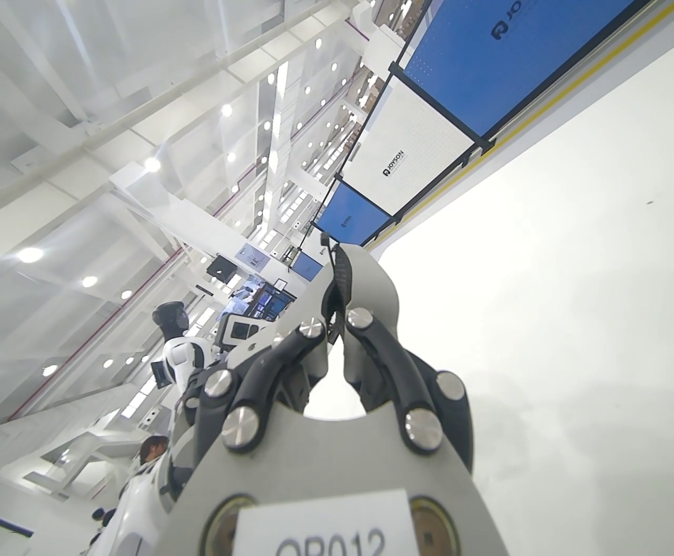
the point at column 231, row 56 vs the point at column 369, row 40 closest: The point at column 231, row 56.
range to the point at column 317, row 118: 632 cm.
line length the point at column 142, row 368 to the point at column 132, row 74: 667 cm.
measured depth of the point at column 142, row 368: 625 cm.
the point at column 590, row 178 distance to camera: 24 cm.
the point at column 251, row 57 distance to camera: 495 cm.
range to the point at column 132, row 74: 395 cm.
measured distance the point at column 590, row 178 to the point at column 231, row 56: 669 cm.
